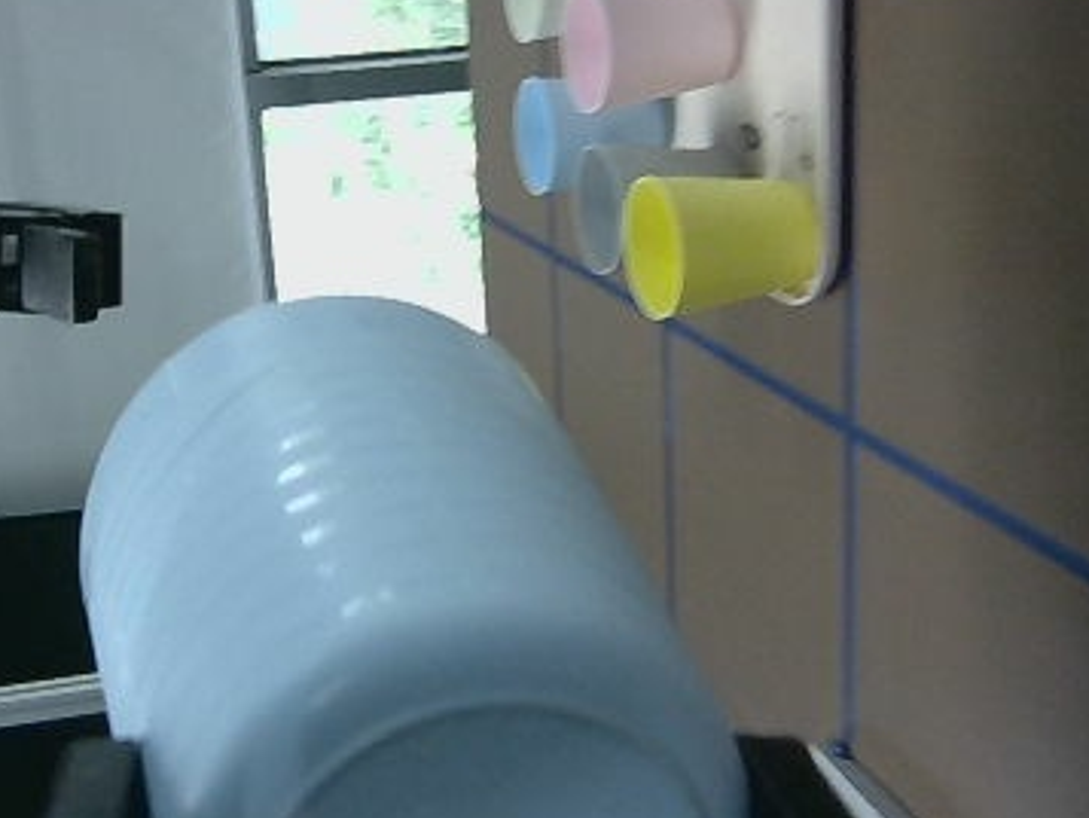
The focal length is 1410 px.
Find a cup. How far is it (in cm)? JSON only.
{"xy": [706, 239], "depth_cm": 71.9}
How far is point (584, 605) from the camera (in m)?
0.131
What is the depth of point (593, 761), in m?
0.129
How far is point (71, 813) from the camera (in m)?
0.137
